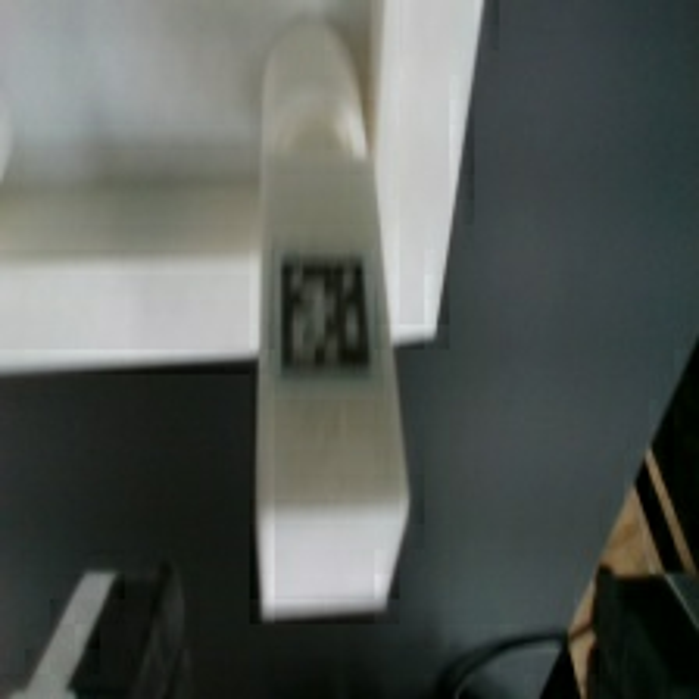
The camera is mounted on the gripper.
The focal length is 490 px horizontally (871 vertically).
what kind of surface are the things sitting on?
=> a dark grey, flat surface
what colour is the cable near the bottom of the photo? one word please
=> black
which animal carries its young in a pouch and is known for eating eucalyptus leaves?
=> the koala
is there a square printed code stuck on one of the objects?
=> yes, there's one on the long piece in the middle.
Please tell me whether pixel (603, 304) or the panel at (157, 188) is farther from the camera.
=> Pixel (603, 304).
